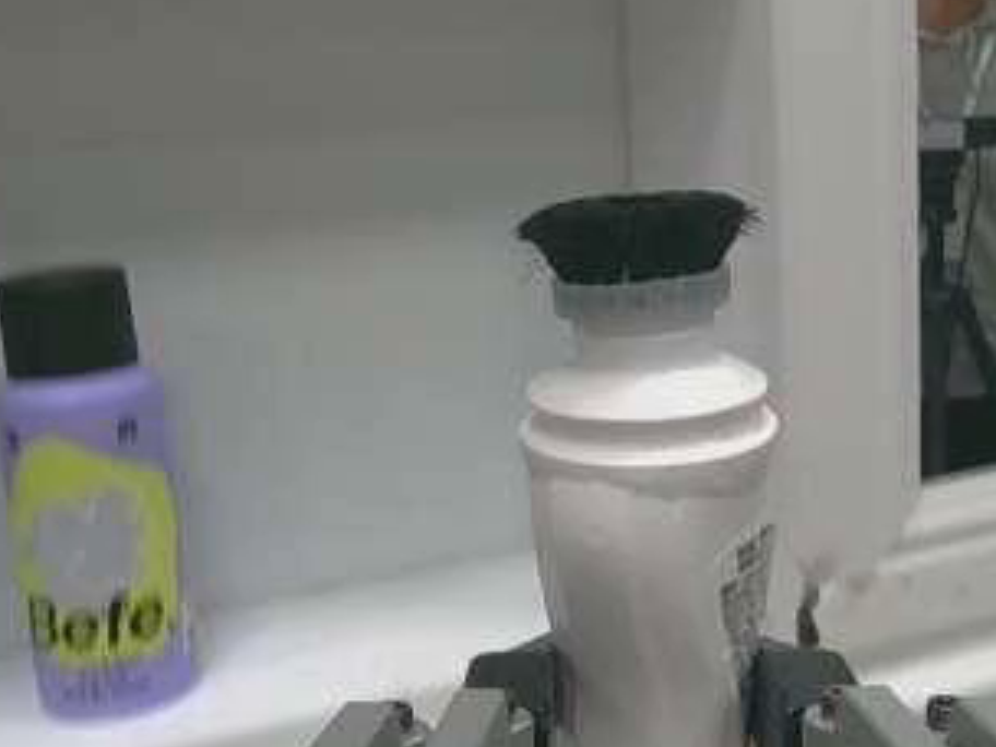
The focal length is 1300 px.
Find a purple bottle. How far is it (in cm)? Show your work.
Location: (83, 417)
Opposite edges: (63, 271), (116, 714)
Apparent size = sqrt((116 - 63)^2 + (714 - 271)^2) = 446 px
True size: about 11.9 cm
Distance = focal length * true size / apparent size = 1300 * 11.9 / 446 = 34.7 cm
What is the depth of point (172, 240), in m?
0.39
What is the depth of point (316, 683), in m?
0.37
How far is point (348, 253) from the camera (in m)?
0.42
